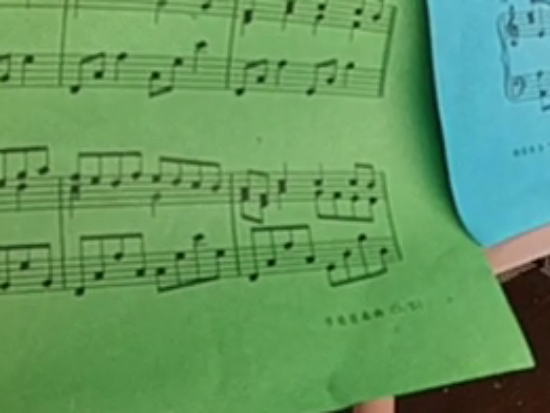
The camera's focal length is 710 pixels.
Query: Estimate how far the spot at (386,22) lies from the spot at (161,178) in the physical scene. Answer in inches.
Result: Around 2.7 in, point to point.
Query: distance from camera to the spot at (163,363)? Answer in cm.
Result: Depth: 15.4 cm.
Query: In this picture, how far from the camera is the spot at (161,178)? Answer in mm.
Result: Roughly 159 mm from the viewpoint.
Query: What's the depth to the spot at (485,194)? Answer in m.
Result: Roughly 0.187 m from the viewpoint.
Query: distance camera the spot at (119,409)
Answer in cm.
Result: I'd estimate 14.7 cm.
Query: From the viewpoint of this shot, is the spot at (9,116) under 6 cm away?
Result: No.
